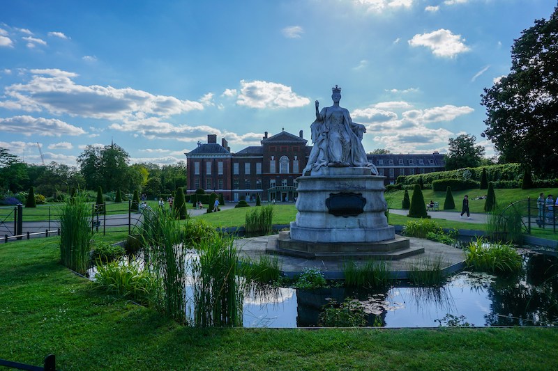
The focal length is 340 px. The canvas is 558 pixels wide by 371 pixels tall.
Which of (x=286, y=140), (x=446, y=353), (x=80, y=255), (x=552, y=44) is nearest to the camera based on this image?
(x=446, y=353)

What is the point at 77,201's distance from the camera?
7055 mm

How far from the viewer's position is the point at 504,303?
5.23 m

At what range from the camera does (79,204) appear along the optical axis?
22.9ft

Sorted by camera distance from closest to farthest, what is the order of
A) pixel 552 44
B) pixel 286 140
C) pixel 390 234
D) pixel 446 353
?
pixel 446 353 → pixel 390 234 → pixel 552 44 → pixel 286 140

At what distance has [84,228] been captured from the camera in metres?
6.91

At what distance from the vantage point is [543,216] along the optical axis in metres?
13.3

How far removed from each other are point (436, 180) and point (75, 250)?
1819 inches

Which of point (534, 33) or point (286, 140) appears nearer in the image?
point (534, 33)

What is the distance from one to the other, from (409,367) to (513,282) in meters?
4.69

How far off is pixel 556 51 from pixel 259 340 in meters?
24.4

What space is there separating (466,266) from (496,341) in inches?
179

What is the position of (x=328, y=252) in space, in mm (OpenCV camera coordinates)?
(1181, 1609, 8164)

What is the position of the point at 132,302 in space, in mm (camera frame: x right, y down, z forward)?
(-2098, 1682, 4879)

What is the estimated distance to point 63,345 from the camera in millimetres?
3480

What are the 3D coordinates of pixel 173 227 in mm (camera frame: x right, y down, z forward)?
(-1340, 539, 4309)

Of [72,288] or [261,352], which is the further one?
[72,288]

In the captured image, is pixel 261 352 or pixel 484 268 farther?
pixel 484 268

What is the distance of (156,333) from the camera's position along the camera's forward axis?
375 centimetres

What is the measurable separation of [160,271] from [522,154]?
25.8 metres

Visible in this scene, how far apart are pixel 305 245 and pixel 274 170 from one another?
2096 inches

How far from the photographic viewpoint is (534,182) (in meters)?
32.4

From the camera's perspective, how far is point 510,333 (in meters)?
3.67
